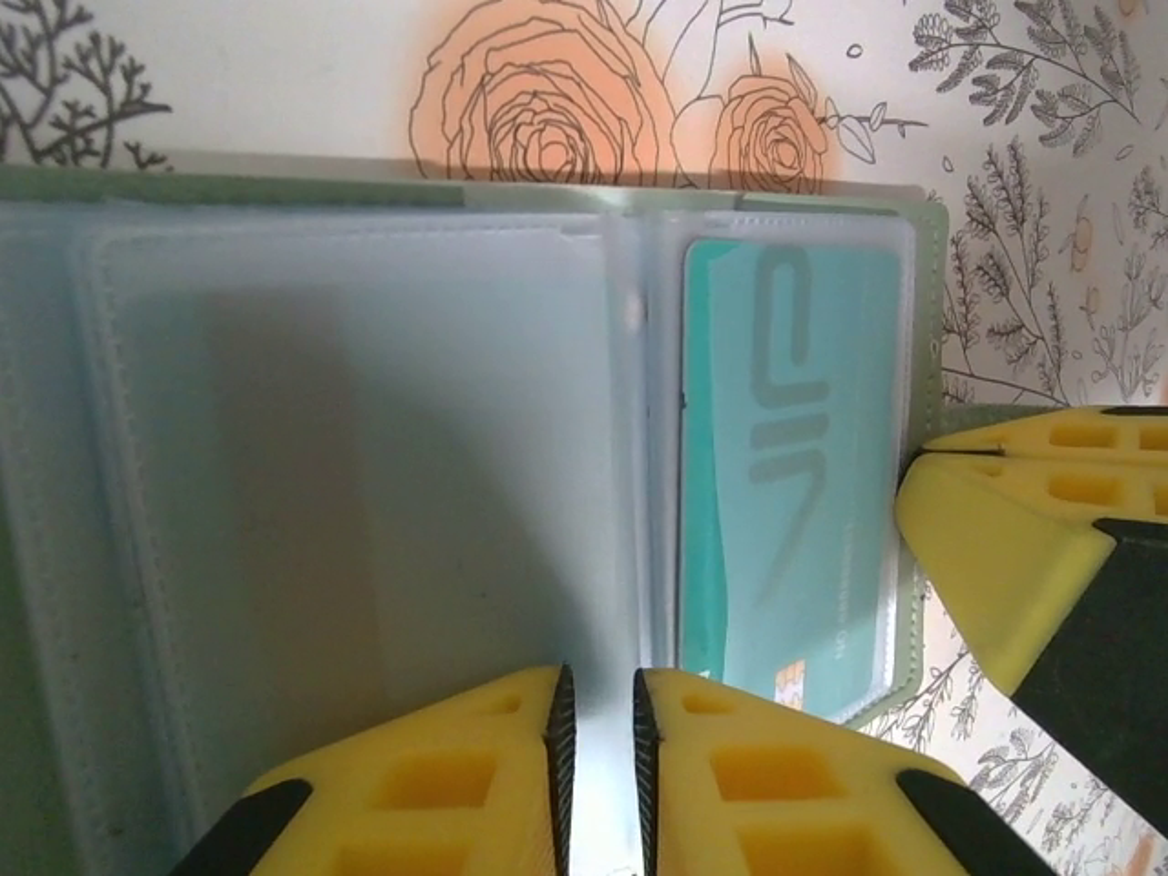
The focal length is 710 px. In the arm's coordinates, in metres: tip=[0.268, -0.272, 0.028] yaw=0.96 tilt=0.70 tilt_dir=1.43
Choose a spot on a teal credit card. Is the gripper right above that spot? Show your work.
Teal credit card: at (792, 415)
Where the gripper would land: (577, 681)
Gap right in the picture ~ 0.043 m
Gap up in the picture ~ 0.033 m
Picture right, in the arm's axes = (cos(yaw), sin(yaw)) = (cos(0.96), sin(0.96)) = (0.574, 0.819)
Picture up, in the arm's axes = (-sin(yaw), cos(yaw)) = (-0.819, 0.574)
Move = gap right * picture right + gap up * picture up = 0.043 * (0.574, 0.819) + 0.033 * (-0.819, 0.574) = (-0.002, 0.054) m
Goal = tip + move = (0.268, -0.272) + (-0.002, 0.054) = (0.266, -0.218) m
Length of the move = sqrt((-0.002)**2 + 0.054**2) = 0.054 m
Lined up (within 0.02 m)? 0.054 >= 0.02, so no
